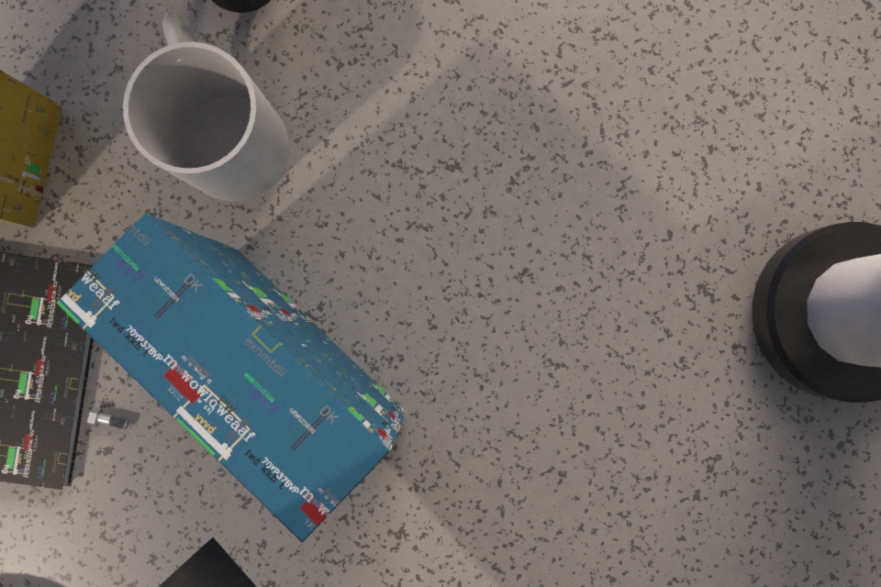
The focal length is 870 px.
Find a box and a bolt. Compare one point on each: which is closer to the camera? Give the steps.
Box: at (238, 368), depth: about 41.7 cm
Bolt: at (105, 419), depth: about 60.1 cm
Compare the depths: 41.7 < 60.1
Answer: box
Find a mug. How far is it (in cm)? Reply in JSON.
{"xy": [204, 117], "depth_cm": 61.6}
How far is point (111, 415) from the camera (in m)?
0.604
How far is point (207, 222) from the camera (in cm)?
61.7
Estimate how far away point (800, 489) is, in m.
0.610
